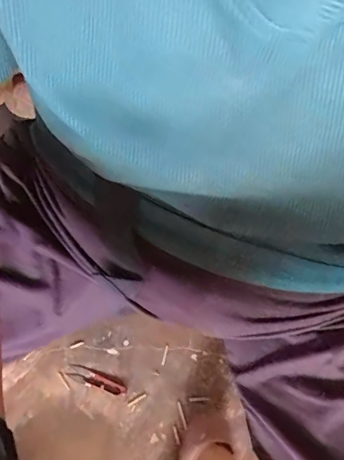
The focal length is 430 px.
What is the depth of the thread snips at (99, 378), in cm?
71.0
